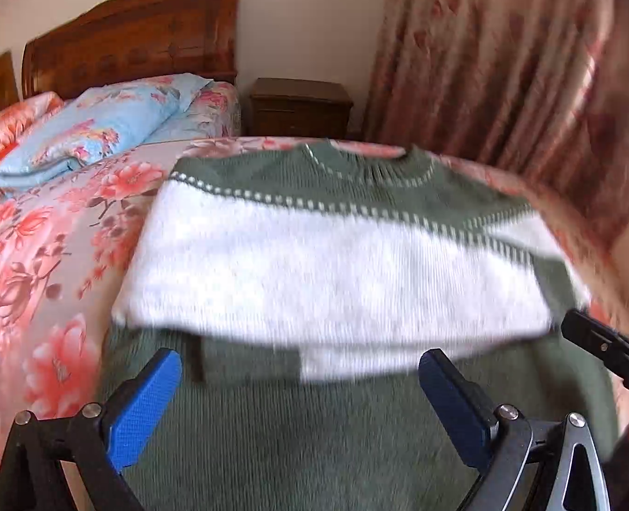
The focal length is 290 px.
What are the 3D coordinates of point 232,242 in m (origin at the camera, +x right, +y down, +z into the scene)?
(-0.055, -0.009, 0.186)

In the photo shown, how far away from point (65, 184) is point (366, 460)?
0.411 metres

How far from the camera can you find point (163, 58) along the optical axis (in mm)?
1045

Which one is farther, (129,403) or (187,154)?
(187,154)

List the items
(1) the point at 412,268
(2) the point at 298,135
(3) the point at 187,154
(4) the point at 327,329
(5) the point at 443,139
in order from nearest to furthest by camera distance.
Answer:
(4) the point at 327,329 < (1) the point at 412,268 < (3) the point at 187,154 < (5) the point at 443,139 < (2) the point at 298,135

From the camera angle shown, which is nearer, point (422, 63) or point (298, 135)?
point (422, 63)

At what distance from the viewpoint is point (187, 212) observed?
19.8 cm

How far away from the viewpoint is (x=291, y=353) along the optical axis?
14.3 centimetres

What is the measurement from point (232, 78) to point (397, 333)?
150.6cm

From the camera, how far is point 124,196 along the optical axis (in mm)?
238

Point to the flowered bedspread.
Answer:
(14,267)

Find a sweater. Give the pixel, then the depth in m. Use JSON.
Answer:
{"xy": [339, 258], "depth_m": 0.188}

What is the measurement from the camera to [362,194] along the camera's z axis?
0.820 ft

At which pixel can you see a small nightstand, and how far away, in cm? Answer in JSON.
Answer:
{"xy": [301, 107], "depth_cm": 116.8}

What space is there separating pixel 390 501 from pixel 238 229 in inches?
7.58

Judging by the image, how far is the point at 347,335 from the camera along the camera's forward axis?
0.151 metres

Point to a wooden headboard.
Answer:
(134, 35)

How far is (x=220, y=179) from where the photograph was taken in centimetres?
23.5

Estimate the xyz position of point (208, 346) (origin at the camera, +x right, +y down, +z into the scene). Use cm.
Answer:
(-5.6, 4.8, 13.8)

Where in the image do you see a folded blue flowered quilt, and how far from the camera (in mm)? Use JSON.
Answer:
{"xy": [102, 127], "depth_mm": 537}

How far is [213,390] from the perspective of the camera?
123mm

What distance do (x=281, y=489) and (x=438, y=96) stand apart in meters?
1.016
